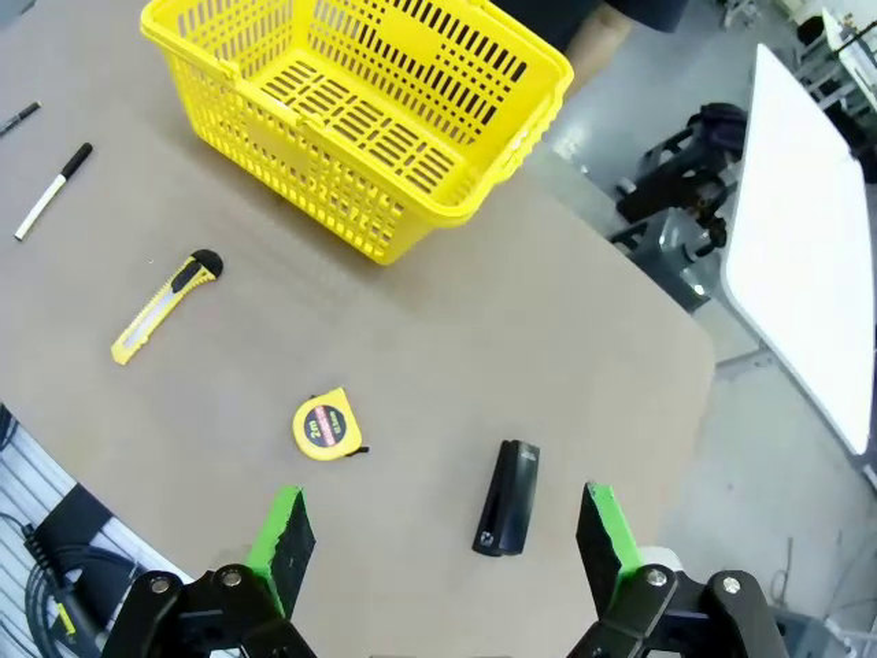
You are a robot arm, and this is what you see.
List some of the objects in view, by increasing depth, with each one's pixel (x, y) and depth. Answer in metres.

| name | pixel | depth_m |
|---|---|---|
| white table | [188, 344] | 0.405 |
| yellow utility knife | [202, 266] | 0.415 |
| yellow tape measure | [325, 427] | 0.415 |
| black stapler | [503, 525] | 0.422 |
| yellow plastic basket | [389, 124] | 0.512 |
| white table | [796, 270] | 0.702 |

